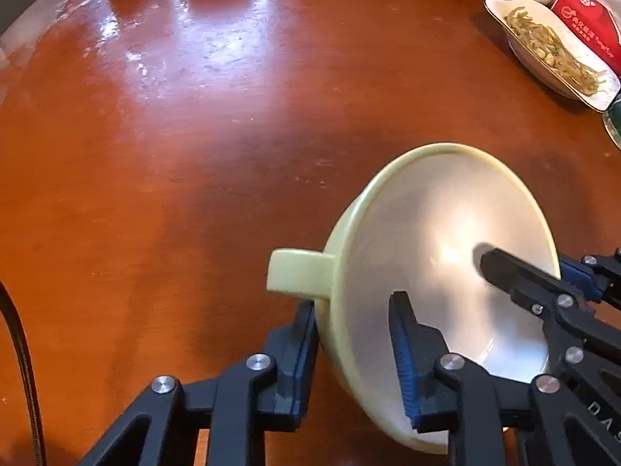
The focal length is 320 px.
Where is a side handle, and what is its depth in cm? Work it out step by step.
Position in the image: (298, 274)
Endpoints: (267, 270), (333, 278)
Size in the image = √((333 − 267)² + (278 − 270)²) = 66 px
Actual size ≈ 1.9 cm
Distance from the camera = focal length × actual size ÷ size in the image = 320 × 1.9 ÷ 66 = 9.2 cm
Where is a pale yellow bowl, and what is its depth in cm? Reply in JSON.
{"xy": [432, 250], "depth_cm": 14.6}
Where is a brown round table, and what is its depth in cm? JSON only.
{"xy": [204, 115], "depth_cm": 17.2}
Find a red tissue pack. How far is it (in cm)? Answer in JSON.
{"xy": [598, 32], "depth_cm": 25.5}
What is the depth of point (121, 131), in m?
0.16
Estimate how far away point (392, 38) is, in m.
0.23
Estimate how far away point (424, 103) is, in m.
0.21
